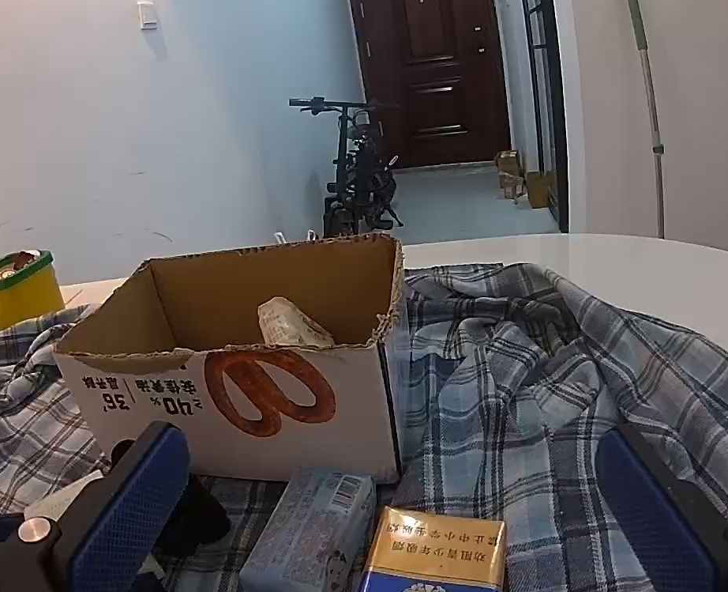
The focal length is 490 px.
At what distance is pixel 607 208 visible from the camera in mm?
1421

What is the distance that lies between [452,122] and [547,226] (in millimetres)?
1752

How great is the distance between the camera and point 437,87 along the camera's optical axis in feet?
12.46

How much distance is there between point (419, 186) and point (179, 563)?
3.60 m

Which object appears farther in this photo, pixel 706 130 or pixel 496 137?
pixel 496 137

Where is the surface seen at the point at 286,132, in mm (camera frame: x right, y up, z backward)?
(-390, 805, -2293)

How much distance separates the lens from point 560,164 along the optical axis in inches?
92.72

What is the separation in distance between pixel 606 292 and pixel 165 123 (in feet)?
4.47

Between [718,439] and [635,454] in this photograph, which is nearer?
[635,454]

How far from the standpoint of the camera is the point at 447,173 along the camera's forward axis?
3885mm

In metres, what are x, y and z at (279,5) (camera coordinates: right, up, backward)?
(-0.462, 1.514, -2.194)

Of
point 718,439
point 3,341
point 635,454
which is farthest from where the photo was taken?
point 3,341

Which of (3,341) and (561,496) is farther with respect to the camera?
(3,341)

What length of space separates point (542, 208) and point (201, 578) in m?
2.98

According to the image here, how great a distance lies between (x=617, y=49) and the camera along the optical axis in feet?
3.92

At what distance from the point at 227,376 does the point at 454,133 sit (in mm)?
4080

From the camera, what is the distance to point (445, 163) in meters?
4.10

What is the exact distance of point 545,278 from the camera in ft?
1.13

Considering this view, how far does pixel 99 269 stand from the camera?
3.548 ft

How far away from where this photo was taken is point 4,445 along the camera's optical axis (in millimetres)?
319

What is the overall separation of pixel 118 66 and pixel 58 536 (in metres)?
1.39

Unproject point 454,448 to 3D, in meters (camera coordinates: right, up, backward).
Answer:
(0.046, -0.079, -0.240)

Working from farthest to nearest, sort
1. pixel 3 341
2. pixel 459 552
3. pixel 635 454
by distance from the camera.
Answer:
1. pixel 3 341
2. pixel 459 552
3. pixel 635 454
